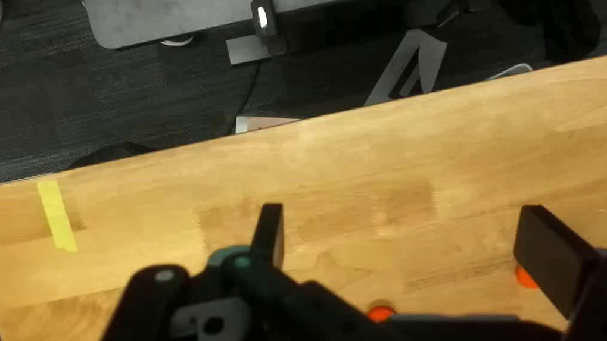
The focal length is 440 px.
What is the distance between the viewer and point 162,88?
127.6cm

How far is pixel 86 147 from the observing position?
51.95 inches

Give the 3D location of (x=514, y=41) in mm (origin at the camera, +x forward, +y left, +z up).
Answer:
(1189, -584, 356)

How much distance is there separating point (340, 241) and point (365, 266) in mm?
43

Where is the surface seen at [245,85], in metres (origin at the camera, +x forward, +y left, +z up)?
(1.259, 0.167, 0.243)

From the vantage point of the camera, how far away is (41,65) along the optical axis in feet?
4.24

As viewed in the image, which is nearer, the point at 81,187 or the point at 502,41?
the point at 81,187

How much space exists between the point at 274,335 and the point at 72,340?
549mm

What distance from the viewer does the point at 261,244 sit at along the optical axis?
4.99 inches

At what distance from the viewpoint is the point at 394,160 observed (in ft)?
1.60

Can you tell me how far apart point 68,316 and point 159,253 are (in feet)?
0.46

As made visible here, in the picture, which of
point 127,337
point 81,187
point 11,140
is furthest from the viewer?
point 11,140

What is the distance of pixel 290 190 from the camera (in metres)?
0.50

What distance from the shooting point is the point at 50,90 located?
4.268 feet

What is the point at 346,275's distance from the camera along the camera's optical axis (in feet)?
1.67

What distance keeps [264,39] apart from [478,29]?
0.94 m

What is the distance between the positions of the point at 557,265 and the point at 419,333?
6.7cm

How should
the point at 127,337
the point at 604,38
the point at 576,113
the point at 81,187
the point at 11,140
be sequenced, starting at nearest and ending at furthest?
the point at 127,337
the point at 576,113
the point at 81,187
the point at 604,38
the point at 11,140

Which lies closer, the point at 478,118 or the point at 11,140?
the point at 478,118

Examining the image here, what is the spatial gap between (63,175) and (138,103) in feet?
2.72

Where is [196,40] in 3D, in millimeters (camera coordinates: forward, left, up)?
(1249, 303, 370)

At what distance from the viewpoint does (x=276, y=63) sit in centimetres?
124.3

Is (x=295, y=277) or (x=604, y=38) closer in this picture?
(x=295, y=277)
